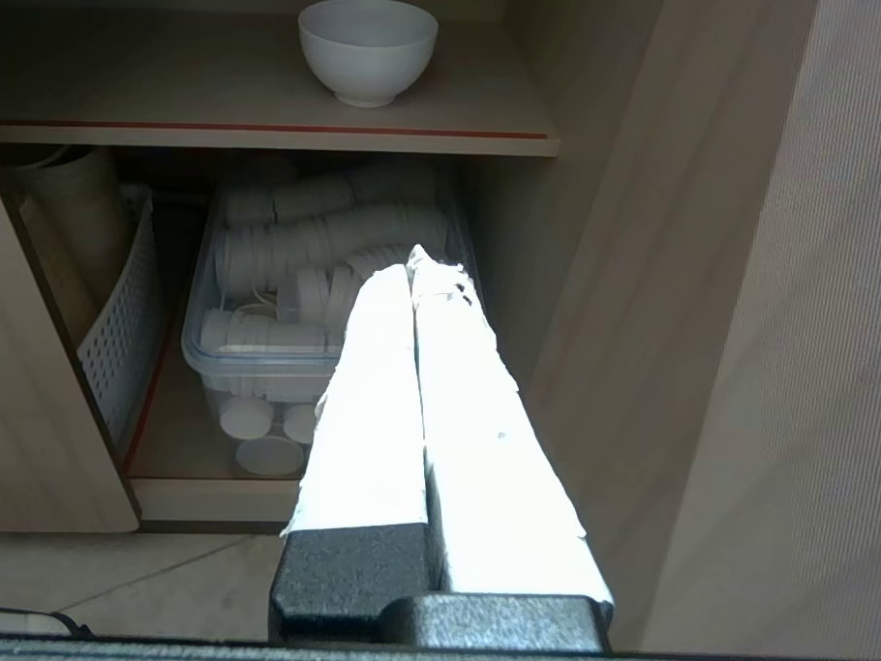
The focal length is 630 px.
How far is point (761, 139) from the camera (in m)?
0.274
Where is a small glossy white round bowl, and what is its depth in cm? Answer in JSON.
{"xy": [342, 47], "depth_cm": 47.8}
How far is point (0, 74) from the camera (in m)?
0.556
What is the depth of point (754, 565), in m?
0.294
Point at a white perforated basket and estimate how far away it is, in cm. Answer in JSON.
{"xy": [118, 349], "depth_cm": 71.9}
